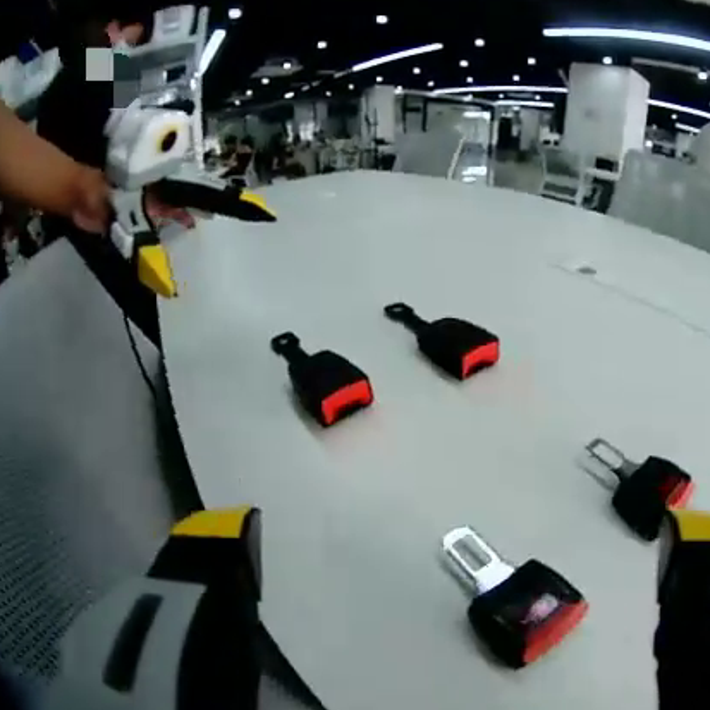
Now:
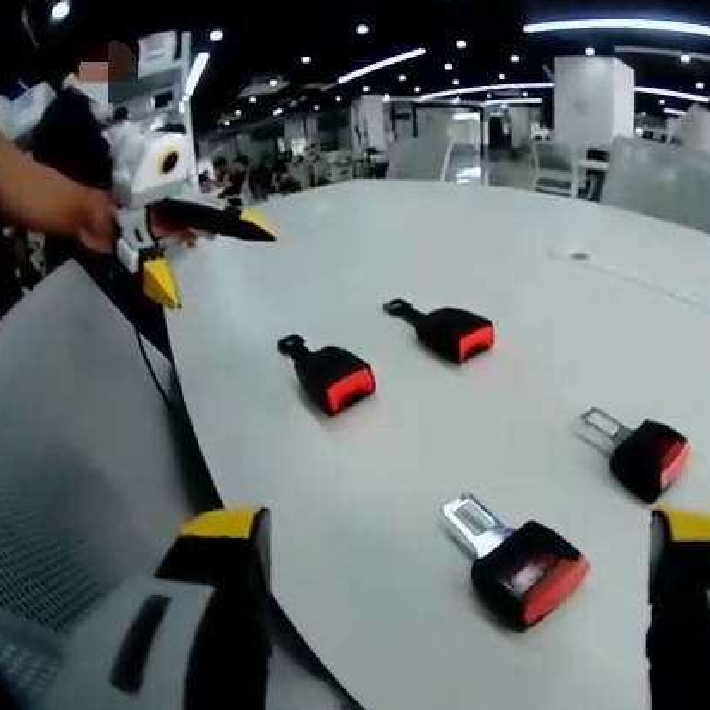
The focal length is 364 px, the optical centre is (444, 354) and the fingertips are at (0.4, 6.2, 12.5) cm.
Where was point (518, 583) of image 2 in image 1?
[518, 623]
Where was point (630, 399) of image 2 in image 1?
[632, 428]
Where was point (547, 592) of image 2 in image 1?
[546, 633]
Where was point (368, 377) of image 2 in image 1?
[366, 389]
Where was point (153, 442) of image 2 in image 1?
[137, 437]
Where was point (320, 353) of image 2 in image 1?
[316, 357]
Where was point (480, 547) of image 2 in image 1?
[479, 583]
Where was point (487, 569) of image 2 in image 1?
[485, 607]
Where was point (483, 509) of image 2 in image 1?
[483, 543]
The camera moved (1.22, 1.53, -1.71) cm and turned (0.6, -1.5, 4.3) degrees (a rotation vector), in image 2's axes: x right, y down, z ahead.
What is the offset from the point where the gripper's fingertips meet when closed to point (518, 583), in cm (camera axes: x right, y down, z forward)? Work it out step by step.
In image 1: (518, 623)
Lens distortion: too large to triangulate
Depth ≈ 14.6 cm
Right of the camera ≈ 3.5 cm
Down from the camera ≈ 10.9 cm
From the fingertips = (right, down, depth) - fingertips = (3.5, 10.9, 14.6) - (0.4, 6.2, 12.5) = (3.1, 4.7, 2.1) cm
If I closed now, would that point be between the fingertips? no
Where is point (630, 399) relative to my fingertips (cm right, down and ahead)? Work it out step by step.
In image 1: (632, 428)
Lens distortion: too large to triangulate
Depth ≈ 28.9 cm
Right of the camera ≈ 16.3 cm
Down from the camera ≈ 4.0 cm
From the fingertips = (right, down, depth) - fingertips = (16.3, 4.0, 28.9) - (0.4, 6.2, 12.5) = (15.9, -2.2, 16.4) cm
If I closed now, would that point be between the fingertips? no
